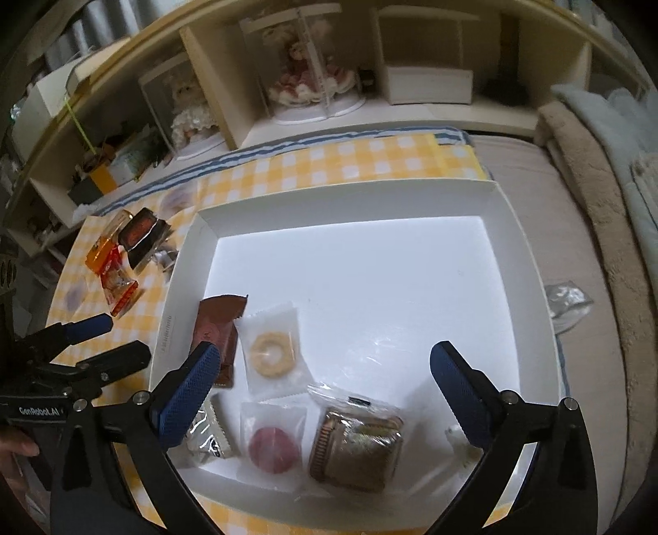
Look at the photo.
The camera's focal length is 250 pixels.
1. How far do you reckon the point at [272, 479] is from the point at [244, 226], in m?
0.250
2. Which is at less depth: the point at [244, 226] or the point at [158, 454]?
point at [158, 454]
3. Depth estimate for the point at [139, 133], please. Use m.
0.486
4. Where along the depth axis is the point at [272, 479], counting from the camera, in m?
0.149
5. Could you figure out which of the point at [531, 223] and the point at [302, 112] is farther away?
point at [302, 112]
6. Could you estimate how far the point at [302, 254] is from the camera, in m?
0.249
7. The point at [302, 254] is how far from the point at [139, 133], in m?
0.644
8. How far is the point at [302, 112] away from the point at [531, 223], in m?
0.395
